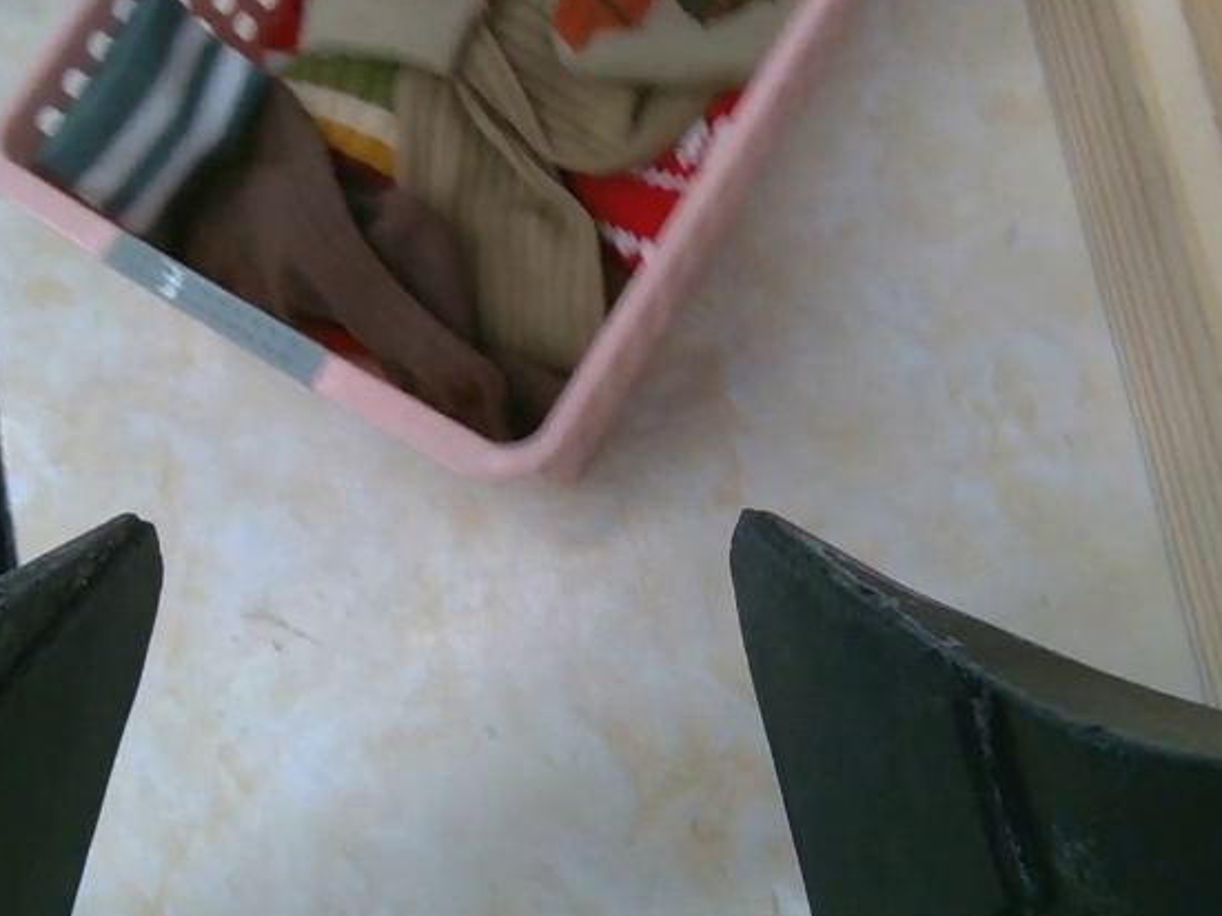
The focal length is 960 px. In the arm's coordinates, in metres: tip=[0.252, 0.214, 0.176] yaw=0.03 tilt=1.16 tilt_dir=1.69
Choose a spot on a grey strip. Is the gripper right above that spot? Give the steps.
Grey strip: at (265, 338)
Going straight down, the gripper lands at: (561, 614)
Error right in the picture ~ -0.068 m
Error up in the picture ~ 0.067 m
Picture right, in the arm's axes = (cos(yaw), sin(yaw)) = (cos(0.03), sin(0.03)) = (1.000, 0.030)
Picture up, in the arm's axes = (-sin(yaw), cos(yaw)) = (-0.030, 1.000)
Move = error right * picture right + error up * picture up = -0.068 * (1.000, 0.030) + 0.067 * (-0.030, 1.000) = (-0.070, 0.065) m
Goal = tip + move = (0.252, 0.214) + (-0.070, 0.065) = (0.182, 0.279) m
Length of the move = sqrt((-0.070)**2 + 0.065**2) = 0.096 m
Lined up (within 0.02 m)? 0.096 >= 0.02, so no
